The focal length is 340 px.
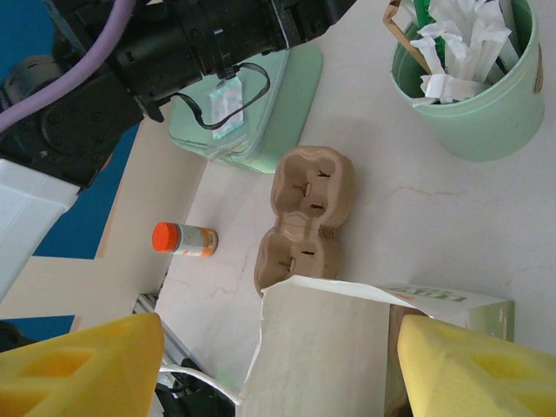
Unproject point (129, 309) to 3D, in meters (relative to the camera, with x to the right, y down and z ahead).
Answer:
(-0.334, 0.230, 0.770)

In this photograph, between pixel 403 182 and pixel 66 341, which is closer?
pixel 66 341

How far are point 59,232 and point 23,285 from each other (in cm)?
11.1

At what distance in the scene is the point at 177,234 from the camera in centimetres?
57.5

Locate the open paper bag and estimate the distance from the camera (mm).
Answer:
[330, 347], 297 mm

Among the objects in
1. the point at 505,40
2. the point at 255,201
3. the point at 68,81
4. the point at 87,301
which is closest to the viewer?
the point at 68,81

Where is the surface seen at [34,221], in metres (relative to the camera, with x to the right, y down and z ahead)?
(-0.159, 0.009, 0.223)

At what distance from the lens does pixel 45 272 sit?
24.28 inches

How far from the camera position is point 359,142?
0.490 m

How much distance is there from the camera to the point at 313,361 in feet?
0.914

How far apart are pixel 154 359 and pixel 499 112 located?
0.316 metres

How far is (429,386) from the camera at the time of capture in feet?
0.251

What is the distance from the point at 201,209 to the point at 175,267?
134 millimetres

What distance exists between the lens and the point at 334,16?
9.01 inches

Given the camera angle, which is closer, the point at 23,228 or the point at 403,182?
the point at 23,228

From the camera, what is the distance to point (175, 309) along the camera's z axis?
2.252ft

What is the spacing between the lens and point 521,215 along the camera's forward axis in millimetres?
353

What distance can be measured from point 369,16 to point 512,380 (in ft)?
1.871
